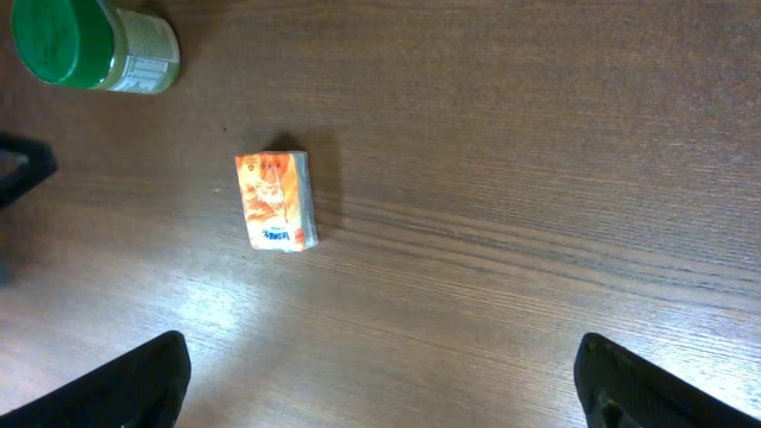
Mirror this picture across its horizontal midline: is the round green-lidded jar now left or right of centre?
=> left
If the gripper's lateral error is its position minus the orange packet at <274, 171>'s, with rightward positive in the camera view, is that error negative or positive?
=> positive
To grab the round green-lidded jar, should the gripper head right or left in the camera's view?
=> left
Does moving the green lid rightward, as the camera sees it, eat into the gap between it and the orange packet at <274, 171>?
=> yes
Compared with panning left, does panning the camera right carry less or more chance of the green lid blocking the middle of the view?
=> less
